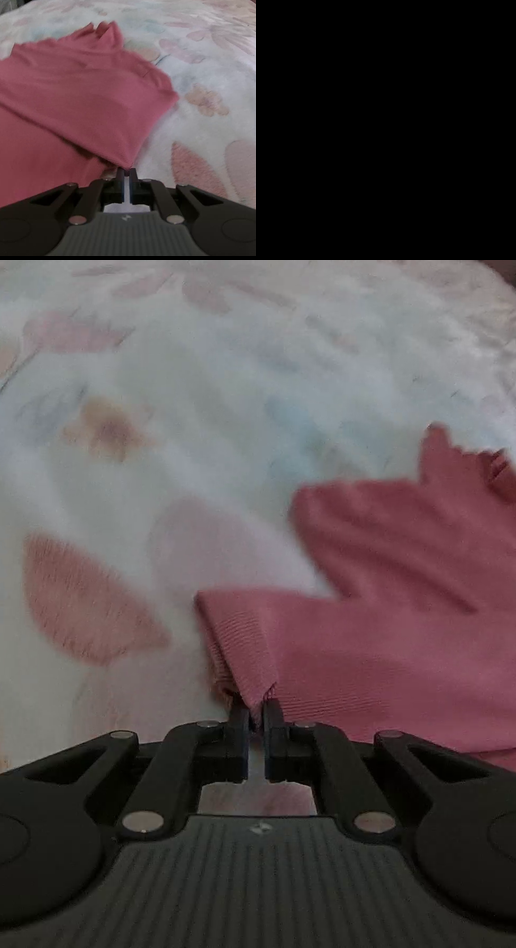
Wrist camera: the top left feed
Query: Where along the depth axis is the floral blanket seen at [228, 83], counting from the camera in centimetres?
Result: 26.2 centimeters, roughly.
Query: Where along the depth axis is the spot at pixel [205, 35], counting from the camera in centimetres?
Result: 38.2 centimeters, roughly.
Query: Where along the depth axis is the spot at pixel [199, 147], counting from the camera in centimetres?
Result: 19.1 centimeters, roughly.
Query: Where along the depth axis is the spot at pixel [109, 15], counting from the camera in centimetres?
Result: 43.3 centimeters, roughly.
